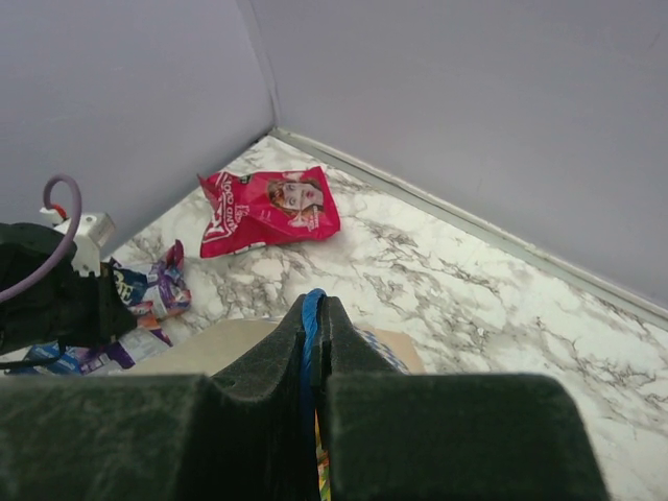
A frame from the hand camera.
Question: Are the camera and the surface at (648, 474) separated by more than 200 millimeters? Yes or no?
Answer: yes

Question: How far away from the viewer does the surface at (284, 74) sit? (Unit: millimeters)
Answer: Roughly 797 millimeters.

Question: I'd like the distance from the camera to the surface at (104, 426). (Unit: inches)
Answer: Its depth is about 1.2 inches.

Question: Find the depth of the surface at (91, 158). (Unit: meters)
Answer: 0.668 meters, roughly.

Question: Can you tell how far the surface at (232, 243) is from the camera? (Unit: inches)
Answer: Looks like 25.9 inches.

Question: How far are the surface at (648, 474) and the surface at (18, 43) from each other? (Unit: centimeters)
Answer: About 92.1 centimeters apart.

